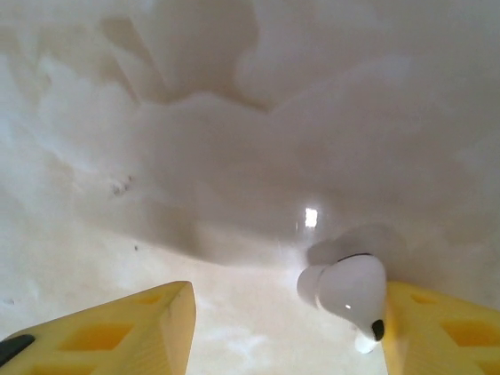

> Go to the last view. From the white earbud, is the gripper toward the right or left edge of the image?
left
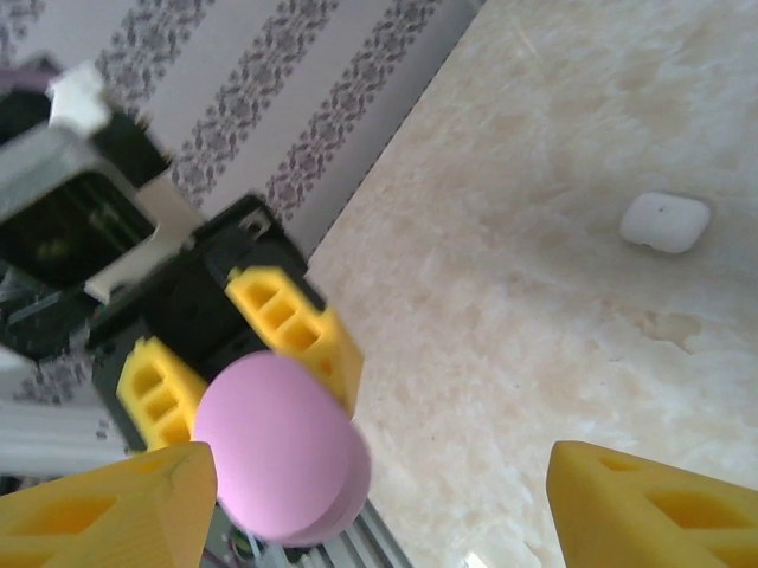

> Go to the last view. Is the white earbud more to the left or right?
right
